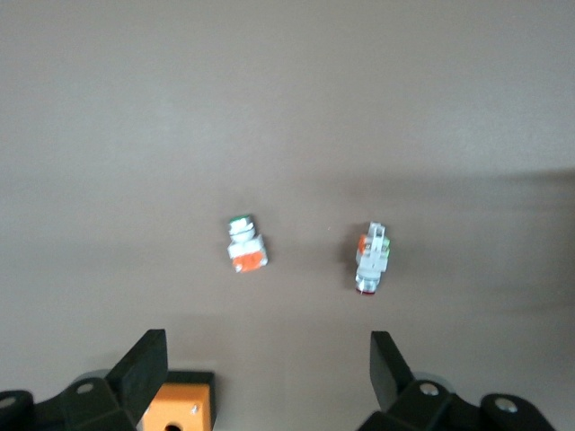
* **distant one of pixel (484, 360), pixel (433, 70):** pixel (484, 360)
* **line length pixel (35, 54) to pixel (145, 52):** 0.127 meters
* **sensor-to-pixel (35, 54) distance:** 0.395 meters
